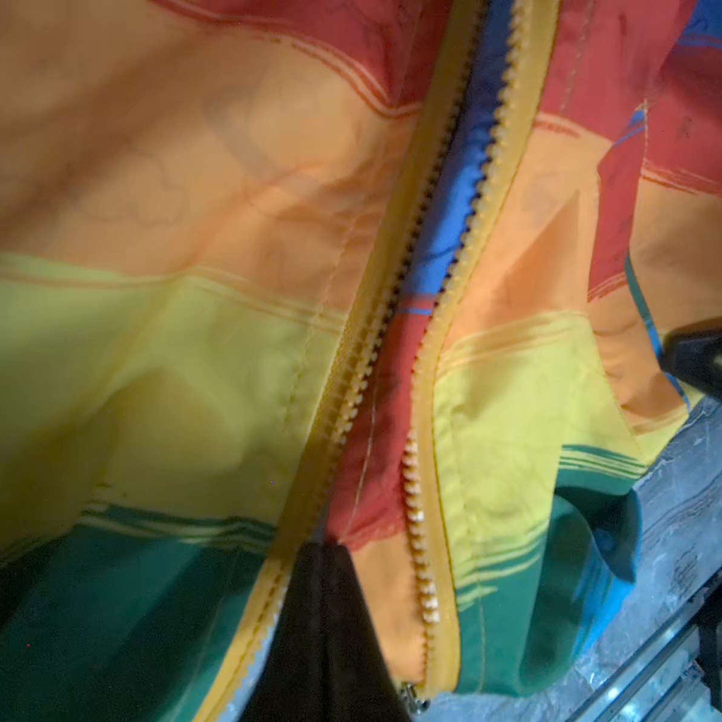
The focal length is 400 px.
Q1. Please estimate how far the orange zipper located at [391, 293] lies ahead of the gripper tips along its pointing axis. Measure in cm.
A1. 3.1

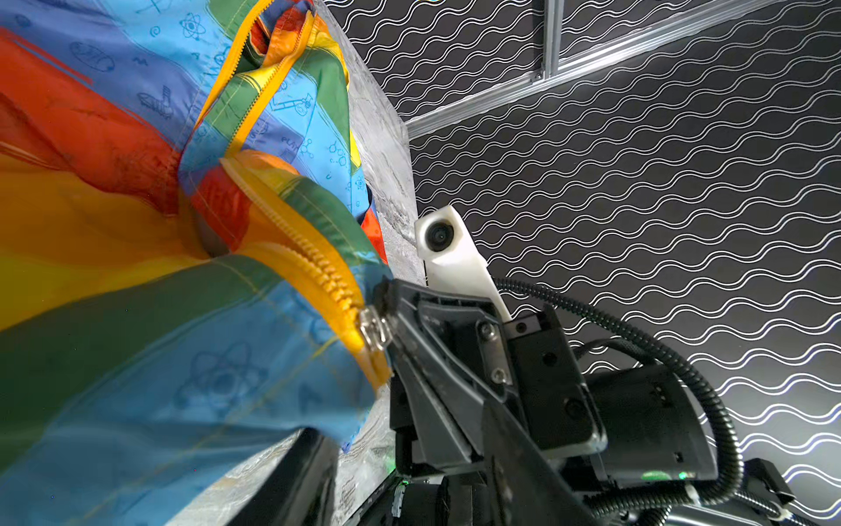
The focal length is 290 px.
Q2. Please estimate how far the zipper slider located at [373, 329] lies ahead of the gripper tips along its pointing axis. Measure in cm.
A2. 1.7

